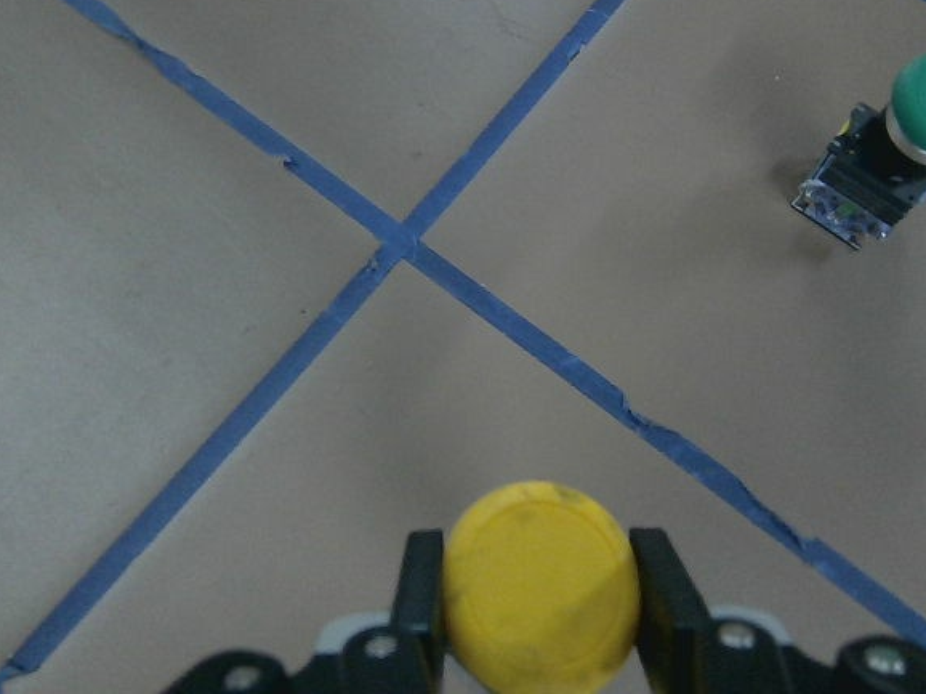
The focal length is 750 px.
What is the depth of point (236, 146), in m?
0.306
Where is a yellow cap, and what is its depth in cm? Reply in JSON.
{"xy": [543, 598], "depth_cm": 13.3}
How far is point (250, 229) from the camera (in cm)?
29.6
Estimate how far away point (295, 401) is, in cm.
27.7
